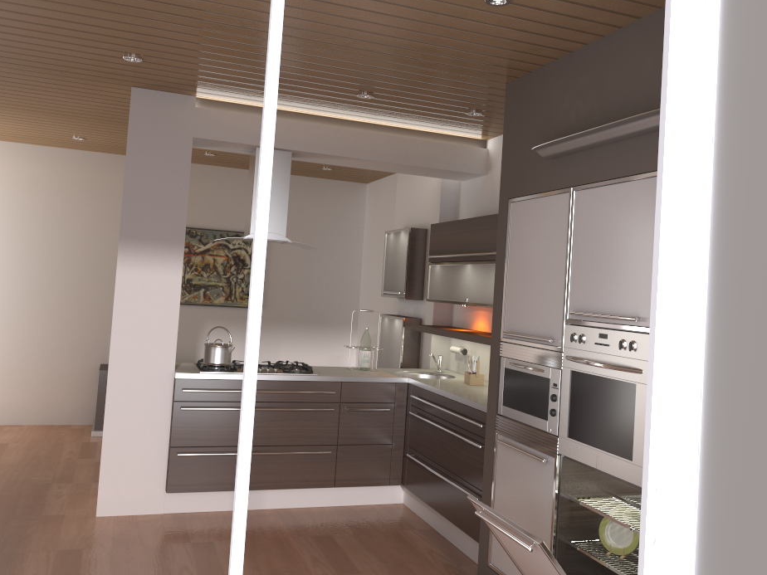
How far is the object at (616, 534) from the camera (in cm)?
322.8
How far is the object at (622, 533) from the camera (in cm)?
324.7
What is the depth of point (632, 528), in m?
3.265
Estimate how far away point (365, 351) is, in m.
5.473
